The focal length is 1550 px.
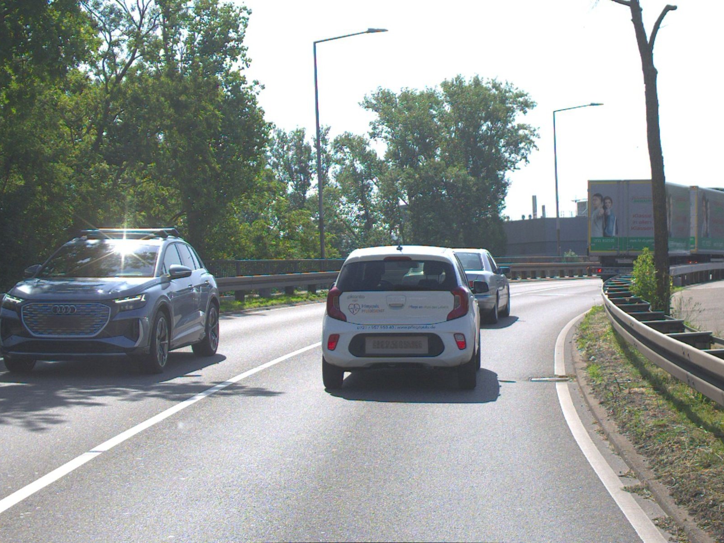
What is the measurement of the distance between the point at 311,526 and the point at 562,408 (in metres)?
6.33

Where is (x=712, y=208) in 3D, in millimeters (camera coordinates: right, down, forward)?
(13623, -2435, 60093)

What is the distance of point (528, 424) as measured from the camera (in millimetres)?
13118

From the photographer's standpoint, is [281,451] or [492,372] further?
[492,372]

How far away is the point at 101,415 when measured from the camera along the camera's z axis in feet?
45.1

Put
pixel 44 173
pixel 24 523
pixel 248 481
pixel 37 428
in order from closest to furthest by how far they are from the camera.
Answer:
pixel 24 523 < pixel 248 481 < pixel 37 428 < pixel 44 173

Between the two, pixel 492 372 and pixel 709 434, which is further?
pixel 492 372

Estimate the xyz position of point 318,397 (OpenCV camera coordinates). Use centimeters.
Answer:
(-43, 124, 1526)

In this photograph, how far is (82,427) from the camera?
12.8 m

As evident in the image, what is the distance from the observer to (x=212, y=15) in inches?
1812

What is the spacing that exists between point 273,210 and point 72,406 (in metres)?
39.2

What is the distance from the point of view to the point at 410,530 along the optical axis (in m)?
8.18

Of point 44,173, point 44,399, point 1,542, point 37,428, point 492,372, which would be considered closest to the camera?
point 1,542

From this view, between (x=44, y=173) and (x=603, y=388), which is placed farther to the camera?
(x=44, y=173)

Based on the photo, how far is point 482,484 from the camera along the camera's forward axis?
9908mm

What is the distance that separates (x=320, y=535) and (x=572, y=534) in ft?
4.39

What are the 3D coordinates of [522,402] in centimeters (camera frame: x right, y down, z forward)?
(152, 124, 1469)

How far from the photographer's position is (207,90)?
125ft

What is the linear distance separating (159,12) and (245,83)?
4.83m

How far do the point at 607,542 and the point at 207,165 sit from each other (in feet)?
103

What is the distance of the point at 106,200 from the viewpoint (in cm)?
3708

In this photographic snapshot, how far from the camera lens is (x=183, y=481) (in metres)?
9.97

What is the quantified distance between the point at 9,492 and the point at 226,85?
96.5 feet
